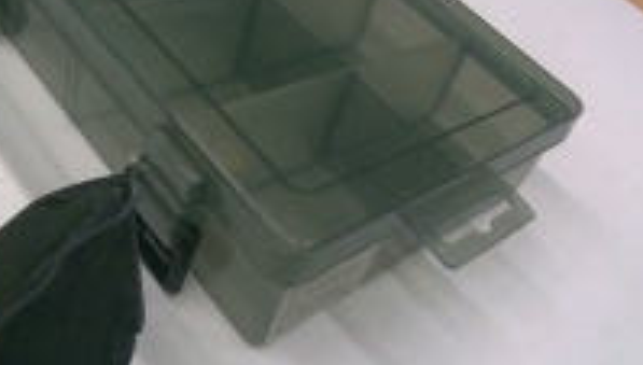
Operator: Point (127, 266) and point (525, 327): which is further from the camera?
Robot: point (525, 327)
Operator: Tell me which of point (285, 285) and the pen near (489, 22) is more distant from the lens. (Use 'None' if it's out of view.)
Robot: None
